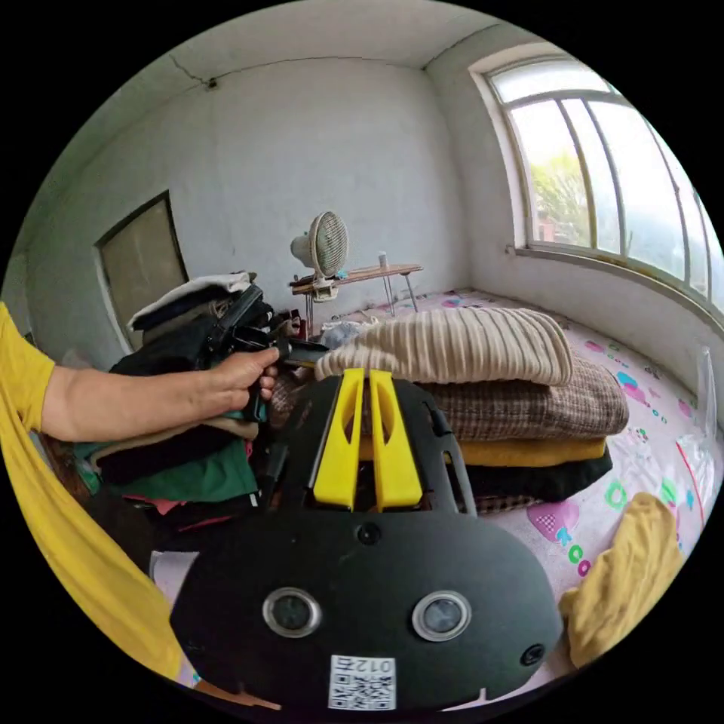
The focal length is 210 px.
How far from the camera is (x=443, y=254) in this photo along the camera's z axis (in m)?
1.988

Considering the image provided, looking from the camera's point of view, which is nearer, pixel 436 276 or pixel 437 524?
pixel 437 524

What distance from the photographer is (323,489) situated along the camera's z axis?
6.1 cm

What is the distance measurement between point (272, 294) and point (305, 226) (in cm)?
65.1

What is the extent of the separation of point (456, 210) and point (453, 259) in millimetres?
544

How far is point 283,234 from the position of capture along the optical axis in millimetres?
1459

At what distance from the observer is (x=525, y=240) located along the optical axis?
143.1 cm

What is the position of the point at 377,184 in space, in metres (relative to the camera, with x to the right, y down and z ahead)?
(0.137, -1.604, 1.425)

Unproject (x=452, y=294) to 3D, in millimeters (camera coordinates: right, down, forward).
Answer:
(980, -805, 2091)

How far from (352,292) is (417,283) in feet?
2.372

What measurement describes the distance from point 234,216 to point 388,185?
4.342 feet

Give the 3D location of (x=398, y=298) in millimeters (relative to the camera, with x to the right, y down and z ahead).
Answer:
(386, -740, 2127)

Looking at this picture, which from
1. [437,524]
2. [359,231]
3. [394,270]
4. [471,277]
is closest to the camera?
[437,524]

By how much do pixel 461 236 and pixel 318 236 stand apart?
6.471ft

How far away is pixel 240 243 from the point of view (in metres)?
1.378

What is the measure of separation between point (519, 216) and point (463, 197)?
658 mm

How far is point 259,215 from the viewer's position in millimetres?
1300

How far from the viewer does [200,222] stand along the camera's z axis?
1.152m

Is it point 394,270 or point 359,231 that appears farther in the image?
point 359,231

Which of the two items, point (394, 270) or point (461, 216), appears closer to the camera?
point (394, 270)

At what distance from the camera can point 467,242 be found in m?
1.962

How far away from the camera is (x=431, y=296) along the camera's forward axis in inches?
82.30

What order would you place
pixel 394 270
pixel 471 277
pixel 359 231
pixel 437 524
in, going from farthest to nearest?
pixel 471 277
pixel 359 231
pixel 394 270
pixel 437 524
